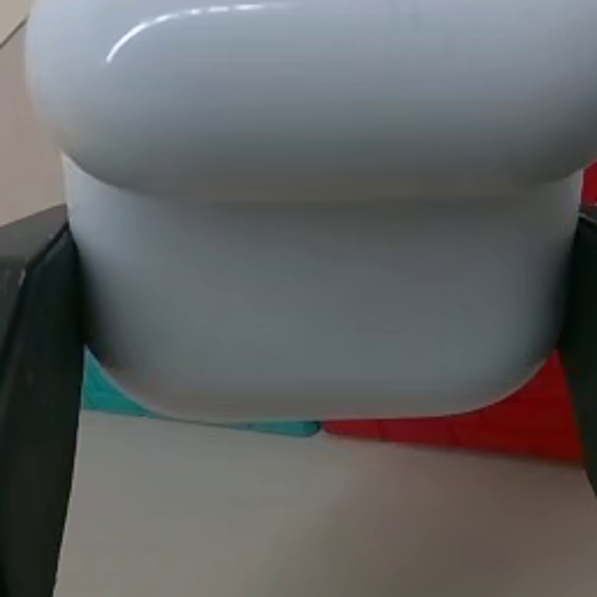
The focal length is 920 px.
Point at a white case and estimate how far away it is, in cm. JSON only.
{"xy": [332, 158], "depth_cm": 7.5}
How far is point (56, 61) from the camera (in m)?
0.076
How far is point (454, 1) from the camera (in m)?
0.073
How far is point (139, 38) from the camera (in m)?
0.074
